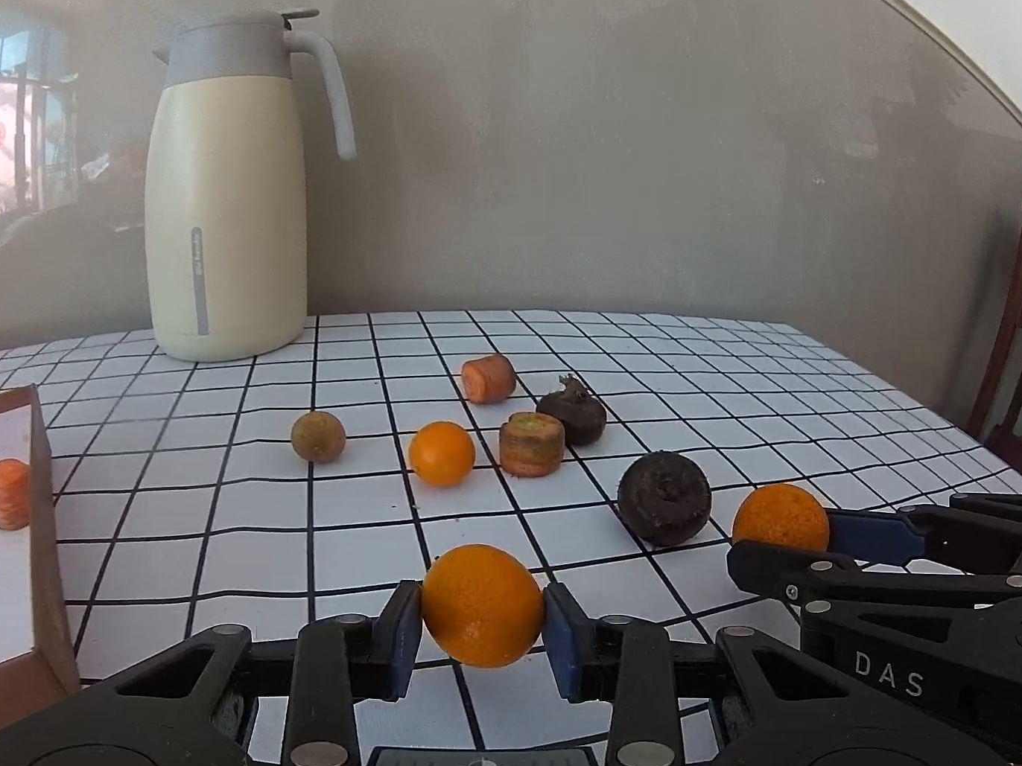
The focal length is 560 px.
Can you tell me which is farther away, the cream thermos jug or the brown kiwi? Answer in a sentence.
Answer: Depth comparison of the cream thermos jug and the brown kiwi: the farther is the cream thermos jug.
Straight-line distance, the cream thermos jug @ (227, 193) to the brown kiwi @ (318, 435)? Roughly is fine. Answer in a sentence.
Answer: distance from the cream thermos jug to the brown kiwi is roughly 208 millimetres
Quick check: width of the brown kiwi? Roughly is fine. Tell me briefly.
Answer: Width-wise, the brown kiwi comes in at 28 millimetres.
